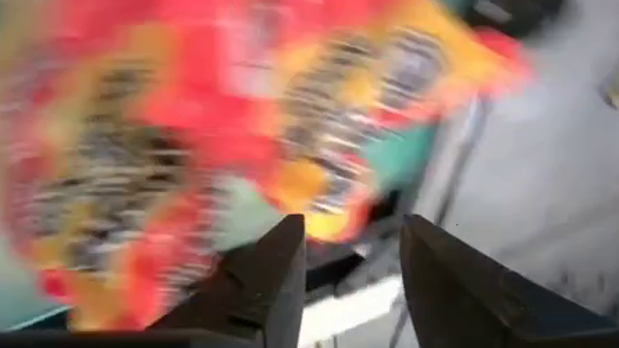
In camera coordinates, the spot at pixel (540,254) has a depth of 129.4 in.
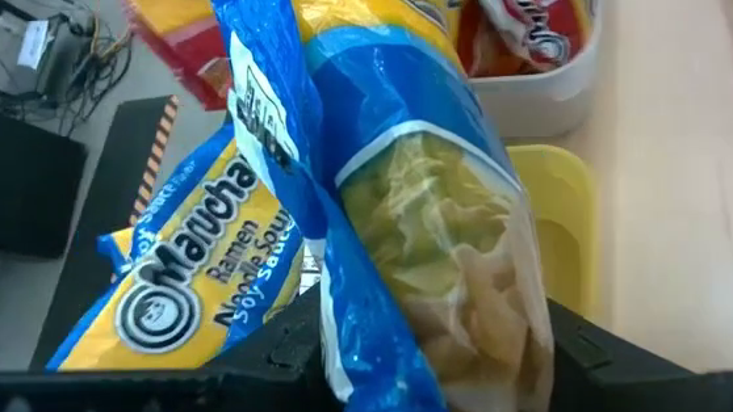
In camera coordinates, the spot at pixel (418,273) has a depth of 2.4 in.
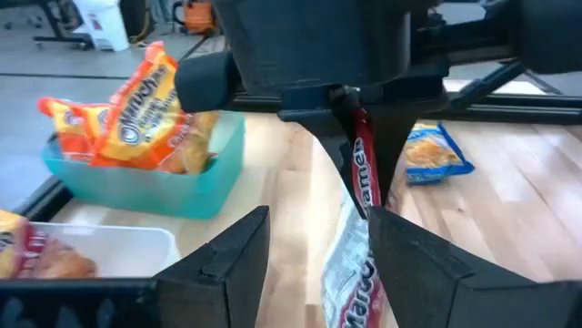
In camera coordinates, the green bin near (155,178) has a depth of 10.8 in.
